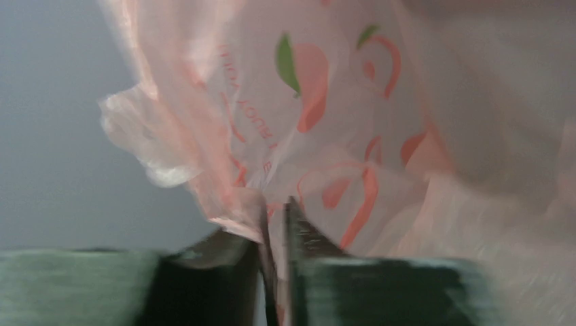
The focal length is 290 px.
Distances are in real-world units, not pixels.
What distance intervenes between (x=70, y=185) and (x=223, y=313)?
0.211 meters

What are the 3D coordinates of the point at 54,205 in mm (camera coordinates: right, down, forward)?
(-171, 30, 212)

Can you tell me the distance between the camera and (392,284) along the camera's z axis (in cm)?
3.2

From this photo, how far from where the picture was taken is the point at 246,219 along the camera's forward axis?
105 millimetres

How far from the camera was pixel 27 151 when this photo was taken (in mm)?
202

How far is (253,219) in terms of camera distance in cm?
10.7

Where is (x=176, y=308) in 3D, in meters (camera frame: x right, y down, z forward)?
(-0.015, 0.020, 0.040)

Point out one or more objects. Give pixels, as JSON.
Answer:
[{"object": "pink plastic bag", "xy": [325, 102]}]

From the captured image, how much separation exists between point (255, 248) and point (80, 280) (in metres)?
0.066

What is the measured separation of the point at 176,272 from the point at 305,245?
48 millimetres

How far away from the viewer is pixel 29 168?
20.4 centimetres

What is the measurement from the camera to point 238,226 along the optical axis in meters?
0.097

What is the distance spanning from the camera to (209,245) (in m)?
0.082

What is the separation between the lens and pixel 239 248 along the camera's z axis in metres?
0.080
